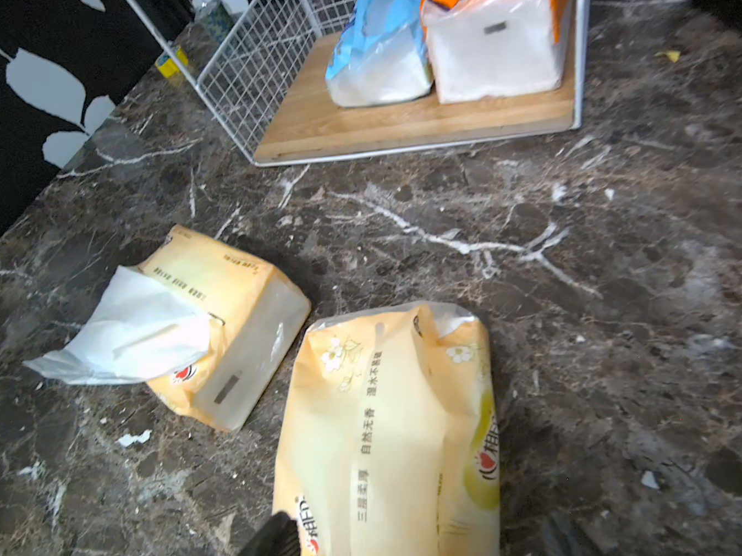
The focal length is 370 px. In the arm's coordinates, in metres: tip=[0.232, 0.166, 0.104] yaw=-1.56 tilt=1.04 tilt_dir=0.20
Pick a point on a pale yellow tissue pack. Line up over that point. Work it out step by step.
Pale yellow tissue pack: pixel (388, 455)
Where the gripper would land: (453, 535)
Gap right in the picture ≈ -0.022 m
Gap up in the picture ≈ 0.024 m
Picture right, in the arm's axes = (cos(yaw), sin(yaw)) = (cos(-1.56), sin(-1.56)) = (0.011, -1.000)
Picture up, in the arm's axes = (-sin(yaw), cos(yaw)) = (1.000, 0.011)
Move = gap right × picture right + gap up × picture up = -0.022 × (0.011, -1.000) + 0.024 × (1.000, 0.011) = (0.024, 0.022) m
Target = tip + move = (0.232, 0.166) + (0.024, 0.022) = (0.256, 0.188) m
Distance to move = √(0.024² + 0.022²) = 0.033 m
Lined up to begin with (within 0.02 m)? 0.033 ≥ 0.02, so no
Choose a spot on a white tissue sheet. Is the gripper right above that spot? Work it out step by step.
White tissue sheet: pixel (146, 331)
Where the gripper would land: (453, 535)
Gap right in the picture ≈ -0.178 m
Gap up in the picture ≈ 0.098 m
Picture right, in the arm's axes = (cos(yaw), sin(yaw)) = (cos(-1.56), sin(-1.56)) = (0.011, -1.000)
Picture up, in the arm's axes = (-sin(yaw), cos(yaw)) = (1.000, 0.011)
Move = gap right × picture right + gap up × picture up = -0.178 × (0.011, -1.000) + 0.098 × (1.000, 0.011) = (0.096, 0.179) m
Target = tip + move = (0.232, 0.166) + (0.096, 0.179) = (0.328, 0.345) m
Distance to move = √(0.096² + 0.179²) = 0.203 m
Lined up (within 0.02 m)? 0.203 ≥ 0.02, so no
